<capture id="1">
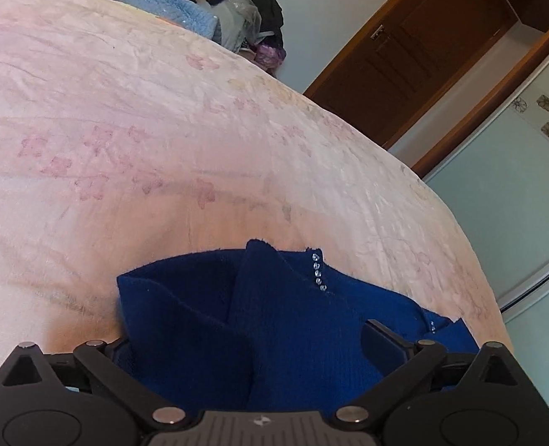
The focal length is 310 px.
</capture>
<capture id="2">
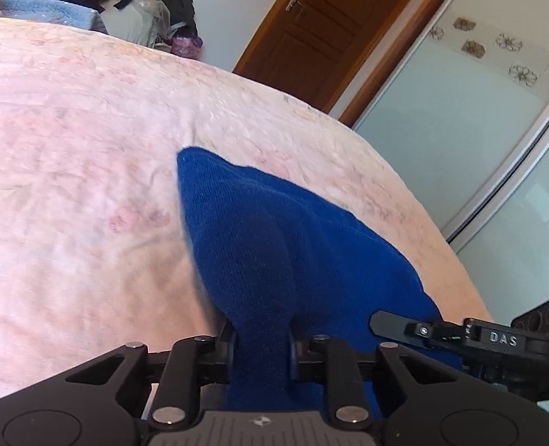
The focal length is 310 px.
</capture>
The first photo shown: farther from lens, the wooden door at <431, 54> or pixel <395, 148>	pixel <395, 148>
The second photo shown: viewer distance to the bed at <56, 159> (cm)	19.5
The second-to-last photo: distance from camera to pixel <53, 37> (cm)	22.2
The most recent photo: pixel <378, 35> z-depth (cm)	220.5
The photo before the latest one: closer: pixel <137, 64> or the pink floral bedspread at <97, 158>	pink floral bedspread at <97, 158>
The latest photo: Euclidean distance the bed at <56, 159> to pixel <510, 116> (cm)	111.2
